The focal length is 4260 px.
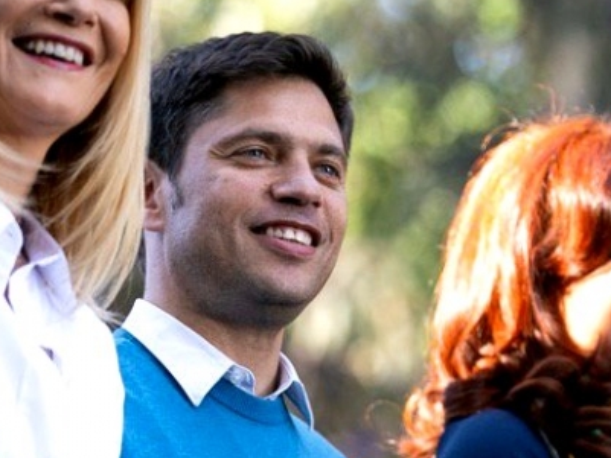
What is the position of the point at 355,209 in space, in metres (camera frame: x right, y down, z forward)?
(0.30, -0.12, 25.74)

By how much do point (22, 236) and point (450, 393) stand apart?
198 cm

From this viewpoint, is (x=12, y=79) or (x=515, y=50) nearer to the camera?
(x=12, y=79)

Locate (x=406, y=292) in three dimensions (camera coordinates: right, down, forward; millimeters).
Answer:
(561, 357, 23775)

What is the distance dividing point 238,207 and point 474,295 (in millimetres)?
1225

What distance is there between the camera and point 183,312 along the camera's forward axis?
5.89 meters

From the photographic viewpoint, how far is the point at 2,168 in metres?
4.91

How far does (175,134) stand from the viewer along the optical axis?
606cm

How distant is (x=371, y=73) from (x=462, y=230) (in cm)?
1657

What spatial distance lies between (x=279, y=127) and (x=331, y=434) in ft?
50.6

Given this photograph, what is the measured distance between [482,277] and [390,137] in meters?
17.8

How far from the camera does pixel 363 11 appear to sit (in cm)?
2387

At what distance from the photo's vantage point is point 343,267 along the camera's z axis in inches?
958

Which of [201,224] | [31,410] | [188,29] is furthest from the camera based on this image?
[188,29]

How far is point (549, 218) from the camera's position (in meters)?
6.95

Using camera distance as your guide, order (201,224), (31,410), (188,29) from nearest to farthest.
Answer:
(31,410), (201,224), (188,29)

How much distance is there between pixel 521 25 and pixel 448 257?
1471 cm

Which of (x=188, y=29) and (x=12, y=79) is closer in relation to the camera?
(x=12, y=79)

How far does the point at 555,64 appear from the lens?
2116cm

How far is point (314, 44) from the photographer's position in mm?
6199

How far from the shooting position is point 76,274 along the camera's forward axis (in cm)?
518

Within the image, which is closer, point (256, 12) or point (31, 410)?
point (31, 410)

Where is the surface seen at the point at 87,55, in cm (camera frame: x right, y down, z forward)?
(-26, -21, 511)
